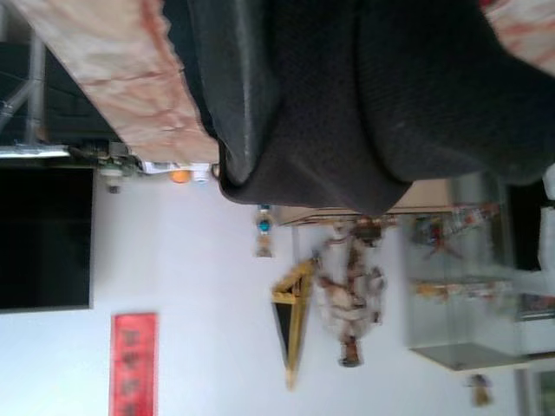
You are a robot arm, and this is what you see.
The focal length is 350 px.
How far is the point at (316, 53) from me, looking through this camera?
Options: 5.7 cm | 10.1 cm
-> 10.1 cm
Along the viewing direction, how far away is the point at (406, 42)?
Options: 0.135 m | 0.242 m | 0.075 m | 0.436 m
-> 0.075 m
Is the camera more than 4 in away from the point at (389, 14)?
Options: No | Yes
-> No
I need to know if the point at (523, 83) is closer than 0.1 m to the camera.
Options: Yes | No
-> Yes
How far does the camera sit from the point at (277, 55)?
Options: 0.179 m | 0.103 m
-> 0.103 m
